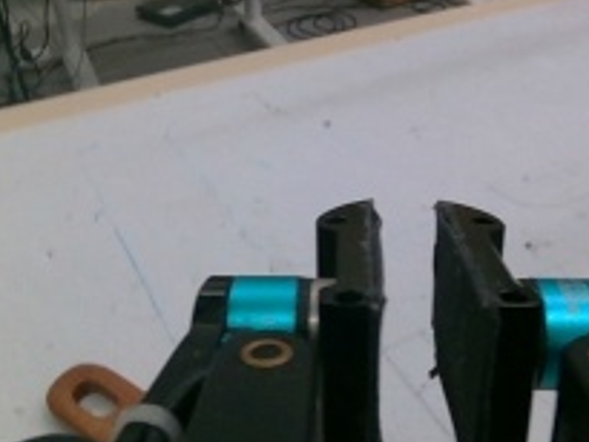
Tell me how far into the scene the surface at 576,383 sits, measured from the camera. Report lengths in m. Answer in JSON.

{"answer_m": 0.066}

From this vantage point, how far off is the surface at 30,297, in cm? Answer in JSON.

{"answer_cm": 28.4}

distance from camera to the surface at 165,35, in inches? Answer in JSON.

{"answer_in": 84.7}

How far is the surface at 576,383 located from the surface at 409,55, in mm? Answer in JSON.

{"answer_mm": 439}

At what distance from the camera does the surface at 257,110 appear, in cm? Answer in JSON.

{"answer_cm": 41.3}

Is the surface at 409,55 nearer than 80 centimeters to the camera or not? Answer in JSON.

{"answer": true}

